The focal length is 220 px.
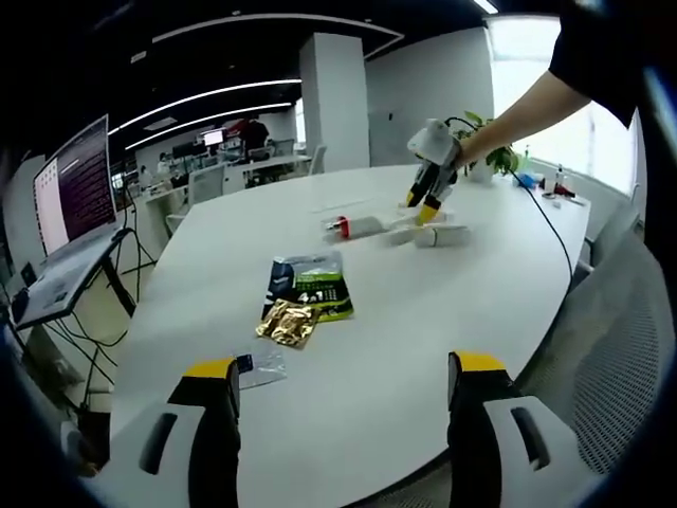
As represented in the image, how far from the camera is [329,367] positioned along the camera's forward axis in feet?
0.680

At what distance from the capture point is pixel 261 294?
12.44 inches

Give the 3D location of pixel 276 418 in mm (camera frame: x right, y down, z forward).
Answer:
(-61, 149, 156)

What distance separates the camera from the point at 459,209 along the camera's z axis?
58.9 centimetres

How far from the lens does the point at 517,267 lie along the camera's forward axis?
31.9cm

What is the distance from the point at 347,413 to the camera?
0.162 meters

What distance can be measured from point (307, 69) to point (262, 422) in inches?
147.62

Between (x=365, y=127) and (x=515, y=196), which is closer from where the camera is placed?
(x=515, y=196)

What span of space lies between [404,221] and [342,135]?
2.884 m

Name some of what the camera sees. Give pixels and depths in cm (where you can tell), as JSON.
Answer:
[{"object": "gold foil packet", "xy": [288, 321], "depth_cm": 26.4}, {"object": "laptop", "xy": [67, 218]}, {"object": "small clear packet", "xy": [257, 368]}, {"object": "green sachet", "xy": [310, 286], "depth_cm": 32.1}, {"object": "tubes", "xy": [397, 228], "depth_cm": 46.1}]

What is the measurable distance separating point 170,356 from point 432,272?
1.321ft

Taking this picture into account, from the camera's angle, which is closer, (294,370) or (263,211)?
(294,370)

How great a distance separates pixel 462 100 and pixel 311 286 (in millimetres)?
3027

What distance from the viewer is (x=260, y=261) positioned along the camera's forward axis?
40.1 cm

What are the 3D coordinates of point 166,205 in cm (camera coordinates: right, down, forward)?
(-208.3, -56.4, 198.7)

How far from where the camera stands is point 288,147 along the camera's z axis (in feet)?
11.558

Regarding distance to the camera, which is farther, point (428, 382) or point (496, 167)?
point (496, 167)

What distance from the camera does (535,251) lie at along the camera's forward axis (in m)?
0.359
